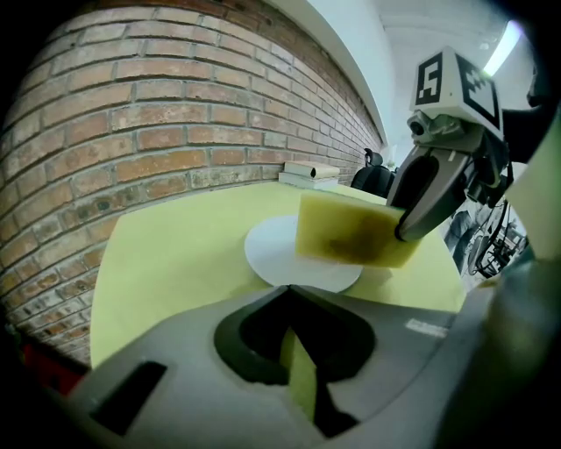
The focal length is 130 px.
Q1. How much distance separates the camera from the spot at pixel x=215, y=255 (centimeters)? Reply in plain English.
A1. The image puts the spot at pixel x=215, y=255 at a depth of 14.6 cm.

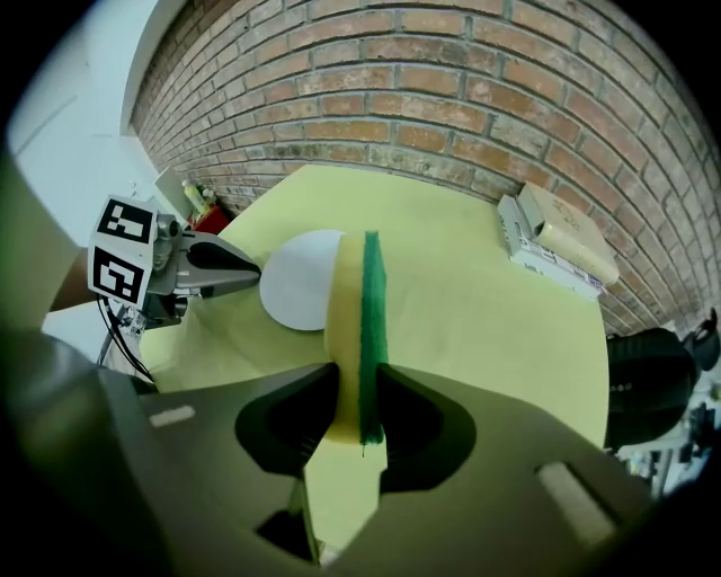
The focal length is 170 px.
Q2. How much distance separates the camera from the white plate near x=299, y=296 (centimeters)? Reply in plain English.
A2. The image puts the white plate near x=299, y=296 at a depth of 20.5 cm.

